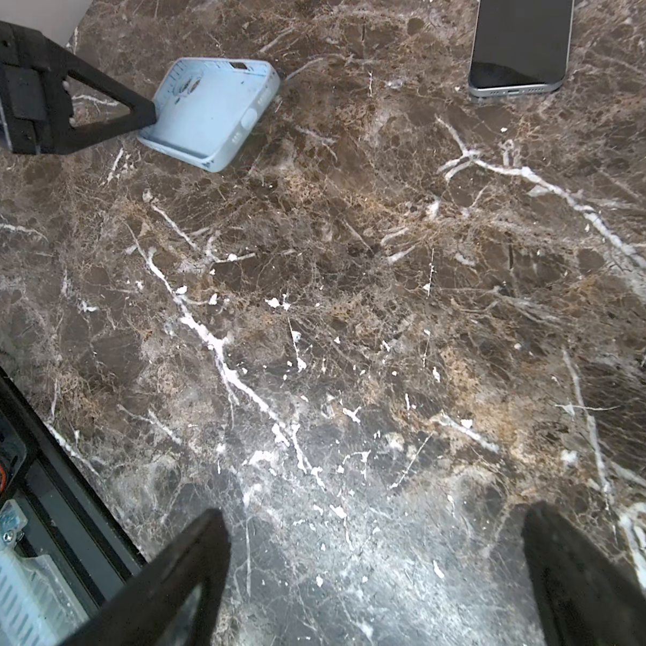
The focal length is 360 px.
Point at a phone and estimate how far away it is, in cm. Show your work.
Pixel: (523, 30)
Endpoints: (472, 48), (568, 48)
Size in pixels = 568 - 472 = 96 px
Real size ≈ 7.0 cm
Depth = focal length · real size / size in pixels = 360 · 7.0 / 96 = 26.2 cm
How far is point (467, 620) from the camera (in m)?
0.21
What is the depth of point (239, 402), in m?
0.29
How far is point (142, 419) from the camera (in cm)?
31.9
